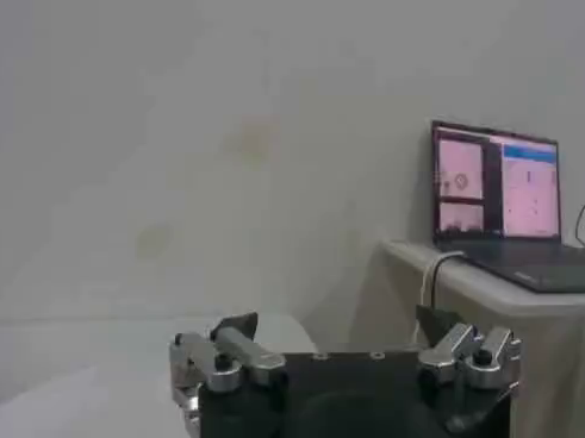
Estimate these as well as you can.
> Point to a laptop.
column 496, row 191
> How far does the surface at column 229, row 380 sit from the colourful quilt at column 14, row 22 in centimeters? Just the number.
Can't see any colourful quilt
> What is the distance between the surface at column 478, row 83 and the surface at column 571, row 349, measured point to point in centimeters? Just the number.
72.4
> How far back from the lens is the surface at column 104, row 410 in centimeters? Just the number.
44.9
